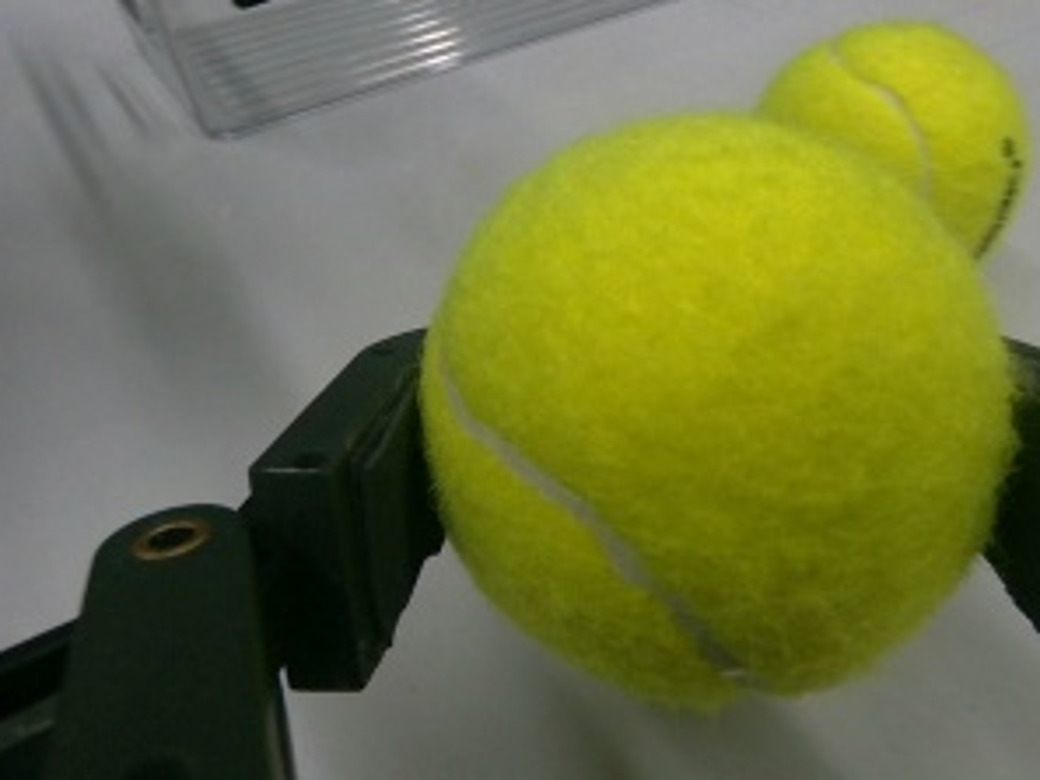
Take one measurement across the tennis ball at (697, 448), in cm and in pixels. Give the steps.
Real size ≈ 5.4 cm
Edges: (589, 665), (846, 152)
Apparent size = √((846 - 589)² + (665 - 152)²) = 574 px
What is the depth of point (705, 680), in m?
0.071
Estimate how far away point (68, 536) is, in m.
0.146
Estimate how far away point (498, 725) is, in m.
0.125
